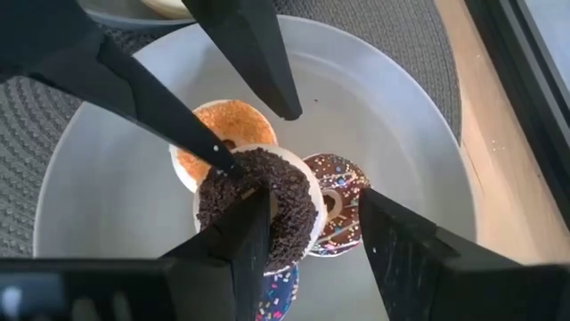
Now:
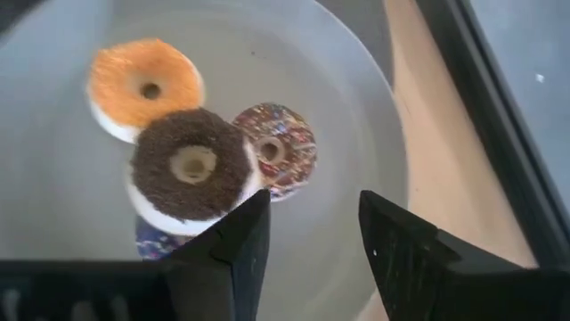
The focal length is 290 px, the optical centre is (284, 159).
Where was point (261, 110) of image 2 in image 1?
[322, 162]
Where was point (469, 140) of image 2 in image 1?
[545, 208]
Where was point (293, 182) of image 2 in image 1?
[349, 240]
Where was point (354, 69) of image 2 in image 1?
[421, 125]
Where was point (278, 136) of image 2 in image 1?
[337, 190]
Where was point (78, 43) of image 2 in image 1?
hidden
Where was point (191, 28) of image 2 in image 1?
hidden
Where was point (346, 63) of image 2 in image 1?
[412, 118]
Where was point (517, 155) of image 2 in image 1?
out of view
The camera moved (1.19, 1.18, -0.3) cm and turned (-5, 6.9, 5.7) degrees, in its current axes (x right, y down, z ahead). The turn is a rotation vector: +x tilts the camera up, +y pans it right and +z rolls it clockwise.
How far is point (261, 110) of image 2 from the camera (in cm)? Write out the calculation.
Same point in image 1: (322, 162)
Lens distortion: small
With the camera's turn undone = (322, 162) rotated by (5, -6.9, -5.7) degrees = (286, 135)
Parallax in x = 286 - 261 = 25 px
Pixels from centre = 286 - 284 = 2 px
Depth = (focal length * move right - pixels from centre * move ahead) / parallax = (290 * 1.19 - 2 * (-0.3)) / 25 = (345.1 - (-0.6)) / 25 = 345.7 / 25 = 13.8 cm
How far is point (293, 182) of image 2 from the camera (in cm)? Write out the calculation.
Same point in image 1: (349, 240)
Lens distortion: small
With the camera's turn undone = (349, 240) rotated by (5, -6.9, -5.7) degrees = (318, 207)
Parallax in x = 318 - 293 = 25 px
Pixels from centre = 318 - 284 = 34 px
Depth = (focal length * move right - pixels from centre * move ahead) / parallax = (290 * 1.19 - 34 * (-0.3)) / 25 = (345.1 - (-10.2)) / 25 = 355.3 / 25 = 14.2 cm
